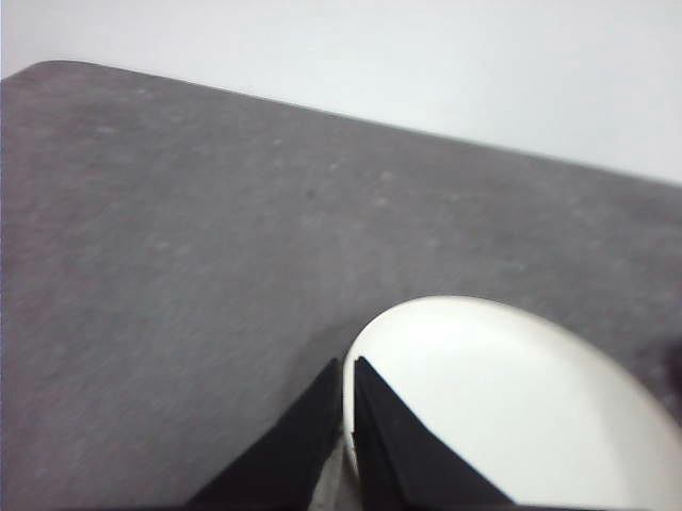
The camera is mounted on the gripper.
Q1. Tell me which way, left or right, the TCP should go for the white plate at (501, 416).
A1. Right, no doubt.

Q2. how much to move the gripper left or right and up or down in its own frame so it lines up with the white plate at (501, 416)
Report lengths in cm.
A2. You'd move 9.2 cm to the right and 12.5 cm down.

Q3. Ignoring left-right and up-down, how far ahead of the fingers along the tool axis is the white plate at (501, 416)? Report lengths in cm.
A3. Still 13.8 cm.

